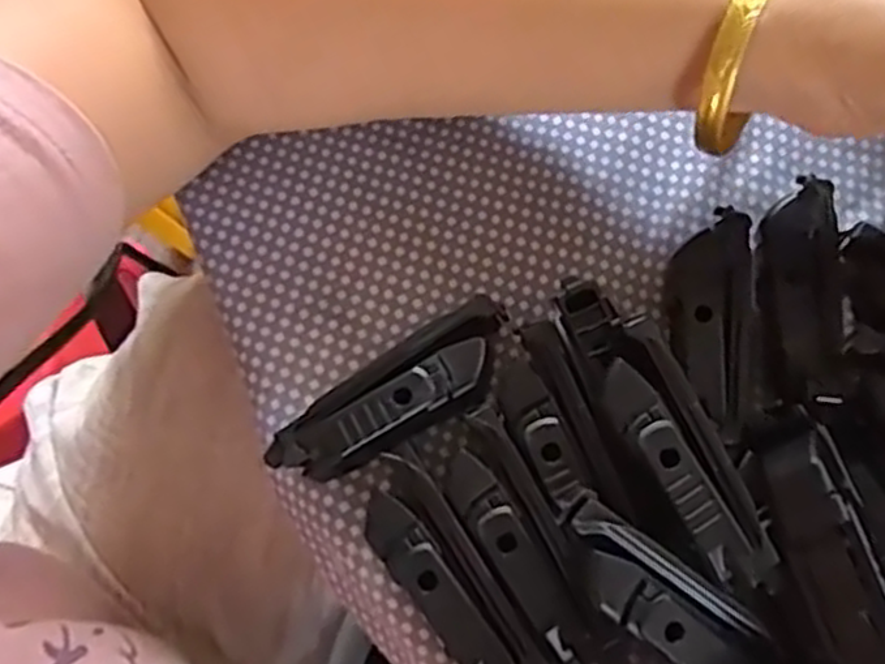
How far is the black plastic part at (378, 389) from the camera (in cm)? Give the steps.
Opposite edges: (265, 456), (507, 322)
Actual size: about 8.4 cm
Apparent size = sqrt((507 - 265)^2 + (456 - 322)^2) = 277 px
Focal length: about 880 px
Distance from the camera = focal length * actual size / apparent size = 880 * 8.4 / 277 = 26.7 cm
